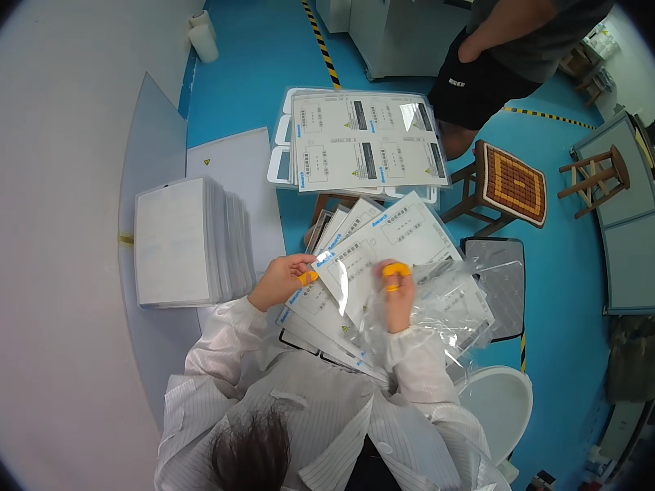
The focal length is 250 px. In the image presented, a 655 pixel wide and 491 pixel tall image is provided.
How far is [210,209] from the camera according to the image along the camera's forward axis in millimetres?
726

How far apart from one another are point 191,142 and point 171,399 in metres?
1.481

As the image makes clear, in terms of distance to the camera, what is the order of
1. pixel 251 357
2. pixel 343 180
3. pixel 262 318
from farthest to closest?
pixel 343 180
pixel 251 357
pixel 262 318

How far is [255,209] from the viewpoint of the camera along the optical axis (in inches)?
46.80

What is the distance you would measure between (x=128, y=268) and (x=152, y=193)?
277 mm

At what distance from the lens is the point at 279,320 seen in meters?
0.505

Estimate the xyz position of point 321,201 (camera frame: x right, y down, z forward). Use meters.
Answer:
(-0.021, -0.142, 0.807)

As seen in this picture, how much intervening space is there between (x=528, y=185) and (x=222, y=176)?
4.605 feet

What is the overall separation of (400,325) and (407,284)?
7.2 cm

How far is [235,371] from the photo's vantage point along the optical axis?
0.367 m

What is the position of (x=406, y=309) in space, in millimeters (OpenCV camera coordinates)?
(134, 108, 405)

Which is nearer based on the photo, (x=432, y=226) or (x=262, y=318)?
(x=262, y=318)

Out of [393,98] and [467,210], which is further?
[467,210]

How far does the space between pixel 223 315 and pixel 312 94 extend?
58.7 centimetres

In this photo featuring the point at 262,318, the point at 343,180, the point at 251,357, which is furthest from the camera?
the point at 343,180

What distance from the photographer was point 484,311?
1.566ft

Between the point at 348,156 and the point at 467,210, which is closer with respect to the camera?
the point at 348,156

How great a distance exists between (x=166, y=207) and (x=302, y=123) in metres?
0.520

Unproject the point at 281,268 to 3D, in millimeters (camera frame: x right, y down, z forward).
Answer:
(-79, 39, 422)

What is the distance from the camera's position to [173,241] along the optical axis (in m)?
0.692

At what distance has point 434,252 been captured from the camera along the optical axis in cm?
49.5

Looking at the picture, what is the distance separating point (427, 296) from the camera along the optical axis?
18.79 inches

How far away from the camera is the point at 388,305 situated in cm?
40.9
